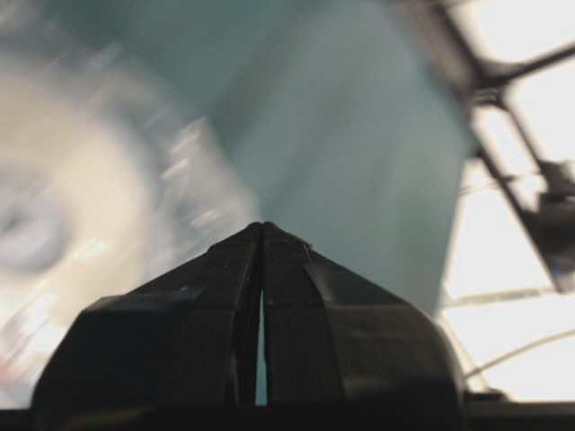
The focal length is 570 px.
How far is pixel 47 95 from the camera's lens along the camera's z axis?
0.295 meters

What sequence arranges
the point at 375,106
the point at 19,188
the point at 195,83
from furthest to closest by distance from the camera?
the point at 375,106, the point at 195,83, the point at 19,188

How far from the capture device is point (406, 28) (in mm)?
665

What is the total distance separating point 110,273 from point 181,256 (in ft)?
0.161

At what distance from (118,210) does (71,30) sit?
0.341 feet

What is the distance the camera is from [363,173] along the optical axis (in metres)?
0.506

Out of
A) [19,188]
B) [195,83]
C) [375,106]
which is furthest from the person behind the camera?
[375,106]

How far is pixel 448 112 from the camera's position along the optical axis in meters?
0.695

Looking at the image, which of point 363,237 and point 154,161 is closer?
point 154,161

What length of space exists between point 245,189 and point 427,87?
0.362 m

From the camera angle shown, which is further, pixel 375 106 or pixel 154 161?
pixel 375 106

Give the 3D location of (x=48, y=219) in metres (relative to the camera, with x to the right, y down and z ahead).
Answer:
(-0.111, 0.004, 0.276)

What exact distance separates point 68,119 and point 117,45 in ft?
0.209

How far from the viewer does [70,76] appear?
1.010 ft

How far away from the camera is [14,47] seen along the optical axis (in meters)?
0.288

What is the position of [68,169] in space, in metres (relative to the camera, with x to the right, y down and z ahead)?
(-0.106, -0.022, 0.292)

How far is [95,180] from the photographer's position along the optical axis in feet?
0.992

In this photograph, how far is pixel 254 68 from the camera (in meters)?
0.429

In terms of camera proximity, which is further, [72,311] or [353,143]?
[353,143]

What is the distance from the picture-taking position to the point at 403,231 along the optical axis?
533 millimetres

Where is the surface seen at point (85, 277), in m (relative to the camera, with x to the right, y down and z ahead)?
(-0.094, 0.033, 0.282)

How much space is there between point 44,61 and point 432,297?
1.300 ft

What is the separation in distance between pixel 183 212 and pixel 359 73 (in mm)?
282
